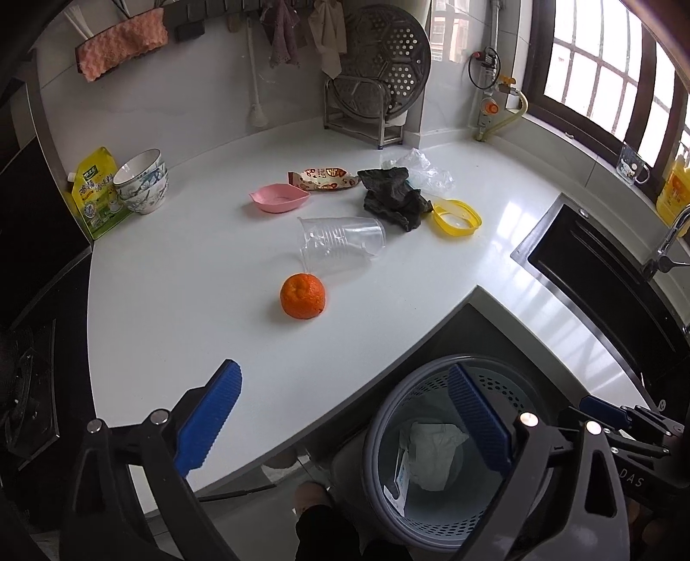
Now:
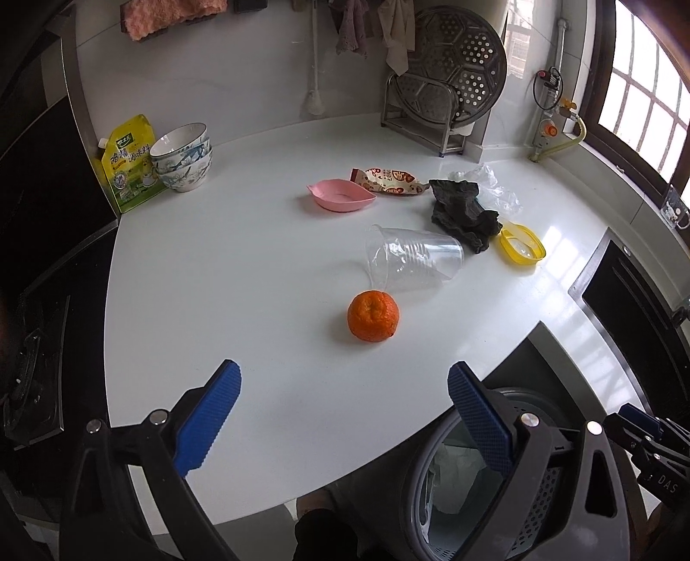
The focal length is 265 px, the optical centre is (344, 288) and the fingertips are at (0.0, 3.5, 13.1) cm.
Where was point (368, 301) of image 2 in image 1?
[294, 282]
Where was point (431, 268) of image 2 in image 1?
[357, 248]
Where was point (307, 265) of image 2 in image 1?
[250, 262]
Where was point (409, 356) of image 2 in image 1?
[339, 328]
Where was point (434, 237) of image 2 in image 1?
[357, 221]
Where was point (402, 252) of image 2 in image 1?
[320, 237]
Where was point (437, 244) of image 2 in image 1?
[359, 227]
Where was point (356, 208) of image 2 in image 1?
[293, 207]
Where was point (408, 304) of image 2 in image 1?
[339, 283]
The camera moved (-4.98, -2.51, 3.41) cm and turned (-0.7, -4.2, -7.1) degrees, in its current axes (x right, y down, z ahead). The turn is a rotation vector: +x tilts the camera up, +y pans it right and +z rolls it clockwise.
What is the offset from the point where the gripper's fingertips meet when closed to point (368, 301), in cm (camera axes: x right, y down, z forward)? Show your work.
Match in image 1: (294, 282)
Lens distortion: small
Without the rotation = (294, 282) rotated by (0.7, 4.2, 7.1) degrees = (315, 274)
Disparity in x = 315 − 368 = -53 px
Pixels from centre = 315 − 344 = -29 px
Depth = (focal length × move right − pixels from centre × move ahead) ÷ disparity = (265 × (-4.98) − (-29) × 3.41) ÷ (-53) = (-1319.7 − (-98.89)) ÷ (-53) = -1220.81 ÷ (-53) = 23.0 cm
Right of the camera = (x − centre x) × depth ÷ focal length = (368 − 344) × 23.0 ÷ 265 = 2.1 cm
Down from the camera = (y − centre y) × depth ÷ focal length = (301 − 288) × 23.0 ÷ 265 = 1.1 cm
From the fingertips = (right, down, depth) − fingertips = (2.1, 1.1, 23.0) − (0.0, 3.5, 13.1) = (2.1, -2.4, 9.9) cm
Between the fingers? no
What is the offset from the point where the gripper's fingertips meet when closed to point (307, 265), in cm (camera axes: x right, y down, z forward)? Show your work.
Match in image 1: (250, 262)
Lens distortion: too large to triangulate
Estimated depth ≈ 29.7 cm
Right of the camera = (x − centre x) × depth ÷ focal length = (307 − 344) × 29.7 ÷ 265 = -4.1 cm
Down from the camera = (y − centre y) × depth ÷ focal length = (265 − 288) × 29.7 ÷ 265 = -2.6 cm
From the fingertips = (right, down, depth) − fingertips = (-4.1, -2.6, 29.7) − (0.0, 3.5, 13.1) = (-4.1, -6.1, 16.6) cm
Between the fingers? no
